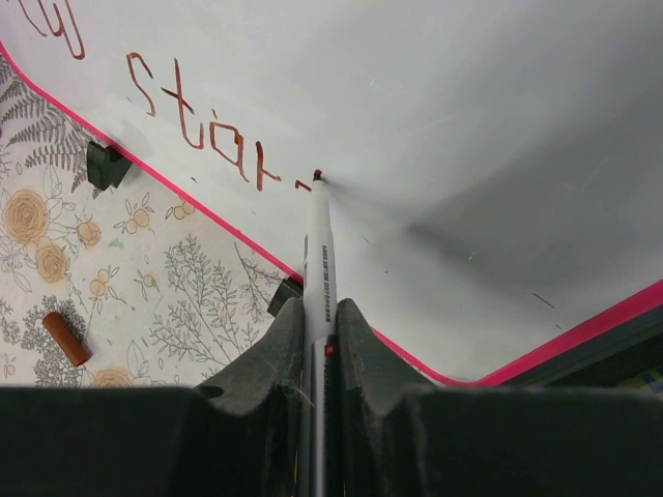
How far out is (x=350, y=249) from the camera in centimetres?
20.5

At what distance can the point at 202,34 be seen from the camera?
0.167 m

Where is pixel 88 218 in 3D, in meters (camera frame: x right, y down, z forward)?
(-0.172, -0.021, 0.312)

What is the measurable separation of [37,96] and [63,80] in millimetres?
87

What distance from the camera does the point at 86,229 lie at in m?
0.312

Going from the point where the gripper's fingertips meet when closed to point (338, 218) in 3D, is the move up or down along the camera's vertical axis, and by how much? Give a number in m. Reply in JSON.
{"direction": "up", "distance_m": 0.033}

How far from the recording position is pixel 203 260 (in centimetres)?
29.3

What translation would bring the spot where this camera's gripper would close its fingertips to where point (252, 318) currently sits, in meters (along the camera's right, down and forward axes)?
(-0.047, 0.025, 0.137)

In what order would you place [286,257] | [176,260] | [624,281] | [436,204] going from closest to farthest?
[624,281] → [436,204] → [286,257] → [176,260]

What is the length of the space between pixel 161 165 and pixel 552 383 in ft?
0.765

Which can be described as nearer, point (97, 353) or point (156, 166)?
point (156, 166)

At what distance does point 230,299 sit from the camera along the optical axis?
0.289m

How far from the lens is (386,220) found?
0.177 m

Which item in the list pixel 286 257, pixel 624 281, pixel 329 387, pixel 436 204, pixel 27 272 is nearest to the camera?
pixel 329 387

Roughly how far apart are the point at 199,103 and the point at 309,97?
0.211ft

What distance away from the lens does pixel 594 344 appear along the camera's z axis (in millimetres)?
203

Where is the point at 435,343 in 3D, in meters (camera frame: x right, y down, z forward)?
(0.051, 0.046, 0.219)

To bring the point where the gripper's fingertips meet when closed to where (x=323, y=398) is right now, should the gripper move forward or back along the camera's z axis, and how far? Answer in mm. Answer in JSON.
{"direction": "back", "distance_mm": 47}

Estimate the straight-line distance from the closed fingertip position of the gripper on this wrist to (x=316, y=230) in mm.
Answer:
26

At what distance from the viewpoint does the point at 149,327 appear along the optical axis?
0.303 meters

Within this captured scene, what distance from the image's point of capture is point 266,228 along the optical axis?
0.237m

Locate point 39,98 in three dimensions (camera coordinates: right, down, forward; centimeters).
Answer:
(-21.2, -10.9, 31.9)

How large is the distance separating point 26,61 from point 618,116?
310mm

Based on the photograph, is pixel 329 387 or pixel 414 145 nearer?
pixel 329 387

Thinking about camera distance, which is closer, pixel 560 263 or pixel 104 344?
pixel 560 263

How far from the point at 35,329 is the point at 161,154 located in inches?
7.24

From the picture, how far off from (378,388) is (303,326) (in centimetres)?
4.6
